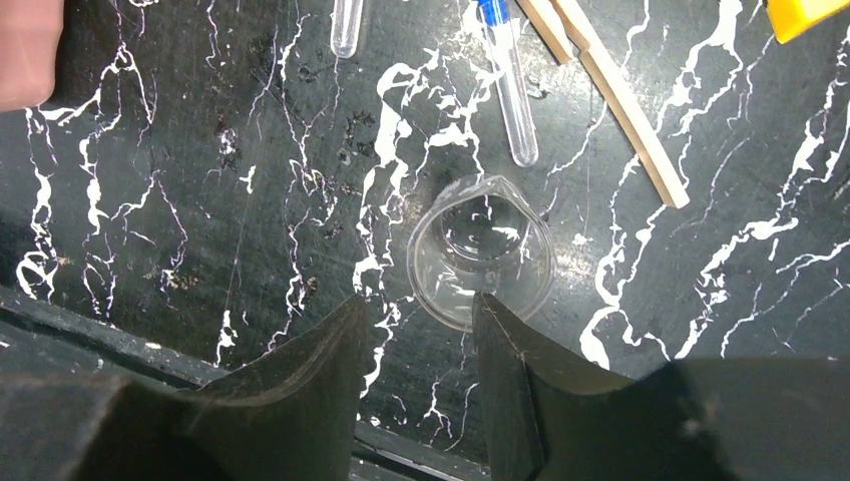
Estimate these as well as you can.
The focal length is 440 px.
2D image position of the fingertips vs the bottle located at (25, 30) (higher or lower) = lower
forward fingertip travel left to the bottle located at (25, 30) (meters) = 0.127
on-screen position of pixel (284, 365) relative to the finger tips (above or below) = below
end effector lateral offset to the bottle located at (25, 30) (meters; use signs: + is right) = -0.178
